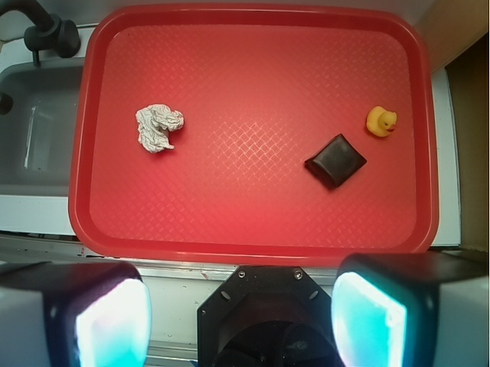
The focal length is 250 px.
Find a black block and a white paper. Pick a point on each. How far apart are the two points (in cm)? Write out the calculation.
Black block: pixel (334, 160), depth ≈ 27.3 cm
White paper: pixel (159, 128), depth ≈ 27.7 cm
Gap across the image ≈ 19.5 cm
Depth gap = 27.7 − 27.3 = 0.4 cm
Distance = √(gap across the image² + depth gap²) = √(19.5² + 0.4²) = 19.5 cm
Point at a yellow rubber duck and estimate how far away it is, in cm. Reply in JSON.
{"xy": [382, 121], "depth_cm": 27.6}
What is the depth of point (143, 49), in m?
0.306
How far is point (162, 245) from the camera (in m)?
0.283
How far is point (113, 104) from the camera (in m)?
0.301
